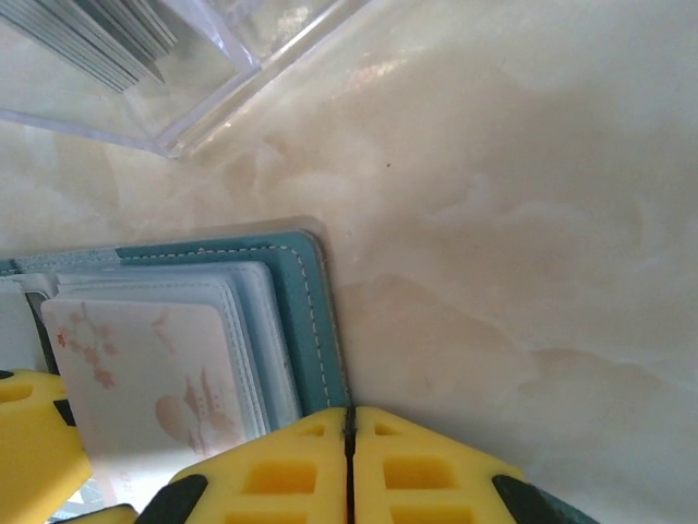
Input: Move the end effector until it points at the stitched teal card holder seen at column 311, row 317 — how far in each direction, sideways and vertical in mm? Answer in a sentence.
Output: Centering the claw on the stitched teal card holder seen at column 311, row 317 means moving it 8mm left and 24mm up.
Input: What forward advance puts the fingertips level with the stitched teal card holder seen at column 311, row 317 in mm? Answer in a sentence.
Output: The along-axis distance from the fingertips to the stitched teal card holder seen at column 311, row 317 works out to 7mm.
